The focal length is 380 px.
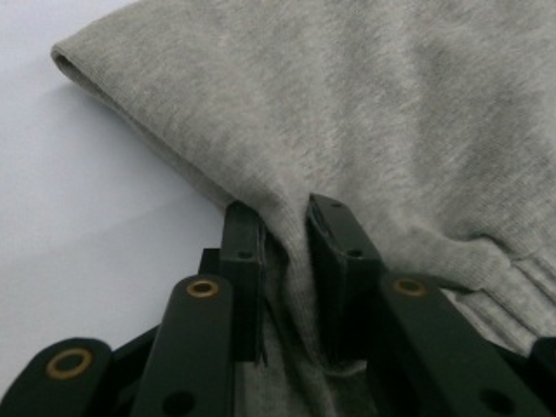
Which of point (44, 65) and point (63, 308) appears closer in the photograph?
point (63, 308)

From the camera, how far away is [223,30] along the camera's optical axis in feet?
0.327

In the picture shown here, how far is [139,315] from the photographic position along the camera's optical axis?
0.100m

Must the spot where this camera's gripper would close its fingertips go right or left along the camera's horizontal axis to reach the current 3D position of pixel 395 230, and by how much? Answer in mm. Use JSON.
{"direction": "right", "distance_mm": 26}

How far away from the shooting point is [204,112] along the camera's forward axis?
0.266 feet

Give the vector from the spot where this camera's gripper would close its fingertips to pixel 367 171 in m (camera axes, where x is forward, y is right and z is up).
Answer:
(-0.019, 0.022, 0.017)

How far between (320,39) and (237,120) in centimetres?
4.4

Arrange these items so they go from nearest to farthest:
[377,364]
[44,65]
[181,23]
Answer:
[377,364] < [181,23] < [44,65]

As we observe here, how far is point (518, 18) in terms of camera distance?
126 millimetres

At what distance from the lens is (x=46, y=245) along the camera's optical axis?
9.9 cm

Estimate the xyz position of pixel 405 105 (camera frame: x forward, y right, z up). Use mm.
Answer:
(102, 33, 27)

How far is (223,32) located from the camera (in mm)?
99

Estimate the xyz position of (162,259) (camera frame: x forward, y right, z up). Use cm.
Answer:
(10.6, -3.3, -1.5)

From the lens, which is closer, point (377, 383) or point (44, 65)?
point (377, 383)

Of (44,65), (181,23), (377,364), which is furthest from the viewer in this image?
(44,65)

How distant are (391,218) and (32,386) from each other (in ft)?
0.246

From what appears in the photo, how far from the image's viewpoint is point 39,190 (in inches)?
4.10

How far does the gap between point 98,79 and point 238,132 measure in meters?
0.036

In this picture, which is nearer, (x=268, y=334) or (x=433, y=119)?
(x=268, y=334)

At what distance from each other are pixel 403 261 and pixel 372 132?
0.035m

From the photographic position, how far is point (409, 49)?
0.111 meters

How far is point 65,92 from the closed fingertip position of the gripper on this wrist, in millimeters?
82

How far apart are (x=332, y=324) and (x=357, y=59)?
72 mm

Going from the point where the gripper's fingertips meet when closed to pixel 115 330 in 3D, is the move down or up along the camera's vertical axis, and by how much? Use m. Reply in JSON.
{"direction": "down", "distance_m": 0.025}

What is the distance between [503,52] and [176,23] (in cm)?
8.7

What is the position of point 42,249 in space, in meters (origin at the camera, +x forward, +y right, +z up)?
(0.099, -0.065, -0.011)

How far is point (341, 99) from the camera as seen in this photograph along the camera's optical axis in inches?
4.00
